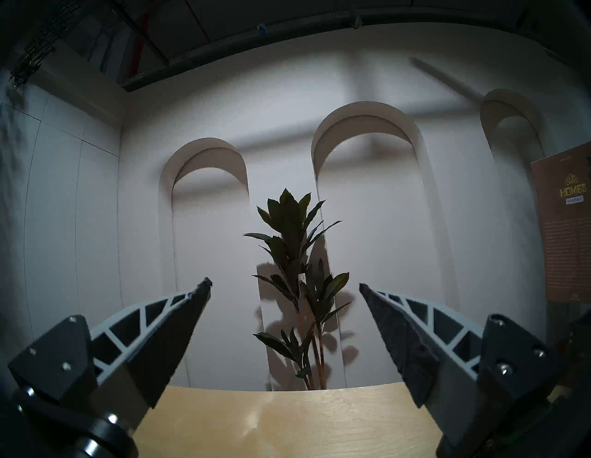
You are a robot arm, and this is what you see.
**The surface at (321, 77) and the surface at (112, 38): which one is nearer to the camera? Reply in plain English.**
Between the surface at (321, 77) and the surface at (112, 38), the lens is nearest to the surface at (321, 77).

**Which has the lower depth value, the surface at (220, 157) or the surface at (295, 437)? Reply in plain English.**
Of the surface at (220, 157) and the surface at (295, 437), nearest the camera position is the surface at (295, 437).

**how far the surface at (380, 276) from the surface at (321, 77)
Report lengths in feet. Reply in plain English.**
The Euclidean distance from the surface at (380, 276) to the surface at (321, 77) measures 5.2 feet.

**Estimate the camera's range to the surface at (380, 276). Report lengths in feet. Reply in plain English.**
Looking through the camera, the surface at (380, 276) is about 5.2 feet away.

**Depth estimate for the surface at (244, 249), please. Report lengths in feet. Reply in plain English.**
The depth of the surface at (244, 249) is 5.8 feet.

**Distance from camera to the surface at (366, 169): does it exceed 10 feet? Write 1 for yes and 0 for no.**
0

**Can you estimate how far the surface at (220, 157) is from the surface at (244, 249)? Report lengths in feet. Reply in plain English.**
The surface at (244, 249) and the surface at (220, 157) sit about 2.7 feet from each other.

